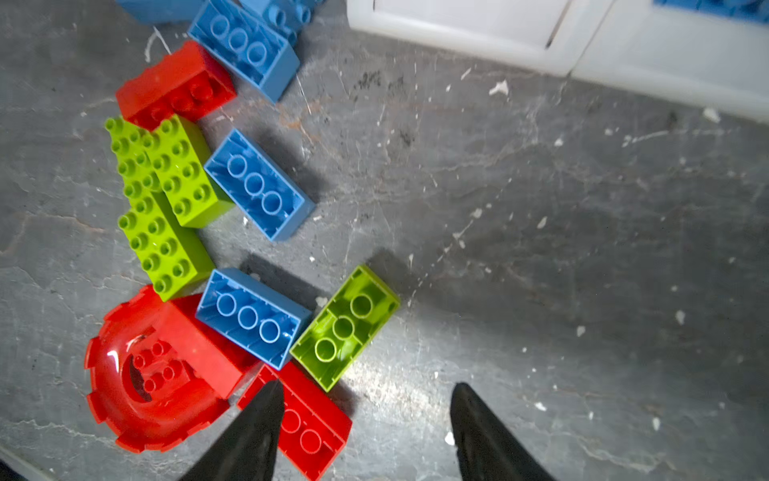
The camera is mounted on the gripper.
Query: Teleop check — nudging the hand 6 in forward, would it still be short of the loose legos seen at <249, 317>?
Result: no
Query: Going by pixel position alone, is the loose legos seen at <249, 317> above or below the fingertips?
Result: above
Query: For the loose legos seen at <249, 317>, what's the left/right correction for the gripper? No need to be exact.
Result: 3 in left
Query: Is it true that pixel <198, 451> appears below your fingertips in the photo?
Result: yes
